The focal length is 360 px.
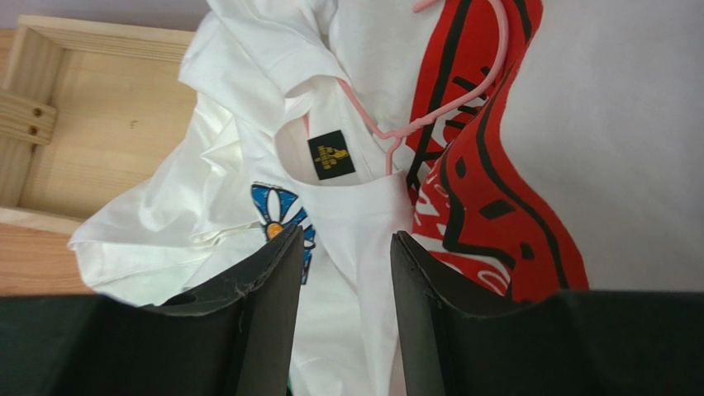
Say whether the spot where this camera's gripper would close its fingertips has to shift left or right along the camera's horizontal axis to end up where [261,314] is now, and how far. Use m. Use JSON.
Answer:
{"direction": "left", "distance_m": 0.019}

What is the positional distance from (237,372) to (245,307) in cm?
1.2

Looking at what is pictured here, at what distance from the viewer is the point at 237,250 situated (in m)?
0.326

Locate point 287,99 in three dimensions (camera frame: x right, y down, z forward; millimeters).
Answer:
(-51, -81, 299)

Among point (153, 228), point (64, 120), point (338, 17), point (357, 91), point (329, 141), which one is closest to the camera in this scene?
point (338, 17)

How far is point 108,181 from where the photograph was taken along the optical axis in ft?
1.384

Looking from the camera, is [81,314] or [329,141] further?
[329,141]

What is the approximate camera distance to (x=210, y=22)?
1.056 ft

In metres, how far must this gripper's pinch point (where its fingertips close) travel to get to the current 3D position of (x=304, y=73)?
0.164

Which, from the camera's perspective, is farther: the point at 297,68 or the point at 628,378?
the point at 297,68

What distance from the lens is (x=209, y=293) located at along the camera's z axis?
0.267 ft

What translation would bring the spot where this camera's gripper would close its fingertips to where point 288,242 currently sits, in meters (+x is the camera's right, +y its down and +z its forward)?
(-0.020, -0.001, -0.027)

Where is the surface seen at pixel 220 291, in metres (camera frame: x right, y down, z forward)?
(-0.030, 0.022, 0.082)

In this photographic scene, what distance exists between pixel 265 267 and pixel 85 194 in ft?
1.430

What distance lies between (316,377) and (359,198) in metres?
0.166

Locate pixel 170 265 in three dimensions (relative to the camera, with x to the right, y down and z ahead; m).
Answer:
(-0.172, 0.068, 0.344)

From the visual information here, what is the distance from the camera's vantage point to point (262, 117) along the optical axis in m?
0.324

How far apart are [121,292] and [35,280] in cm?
14.1

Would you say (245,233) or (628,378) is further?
(245,233)

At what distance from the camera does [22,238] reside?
1.404ft

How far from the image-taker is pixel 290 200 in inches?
12.16

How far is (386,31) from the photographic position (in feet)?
0.758

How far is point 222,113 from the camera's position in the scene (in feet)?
1.281

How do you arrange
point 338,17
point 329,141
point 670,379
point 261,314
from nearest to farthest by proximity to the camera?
point 670,379
point 261,314
point 338,17
point 329,141

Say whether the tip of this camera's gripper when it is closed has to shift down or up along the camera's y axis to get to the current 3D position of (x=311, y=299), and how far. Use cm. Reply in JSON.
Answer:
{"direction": "down", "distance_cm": 7.4}

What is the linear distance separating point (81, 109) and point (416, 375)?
20.45 inches

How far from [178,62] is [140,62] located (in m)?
0.053
